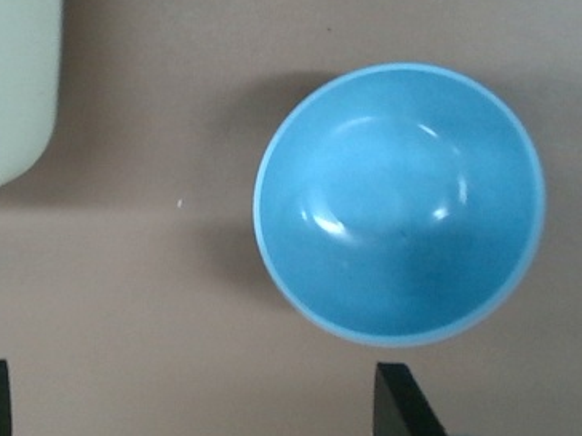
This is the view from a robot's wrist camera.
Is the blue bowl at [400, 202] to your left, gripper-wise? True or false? false
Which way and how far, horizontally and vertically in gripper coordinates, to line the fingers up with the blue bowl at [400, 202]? right 9.9 cm, up 2.8 cm
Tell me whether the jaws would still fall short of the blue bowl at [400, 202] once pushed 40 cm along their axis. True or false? false
